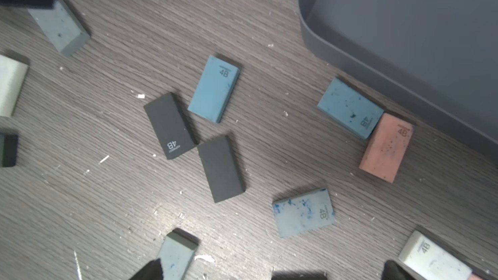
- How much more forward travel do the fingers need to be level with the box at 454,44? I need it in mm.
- 126 mm
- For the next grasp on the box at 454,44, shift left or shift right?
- Right
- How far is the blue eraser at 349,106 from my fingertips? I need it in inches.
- 4.7 in
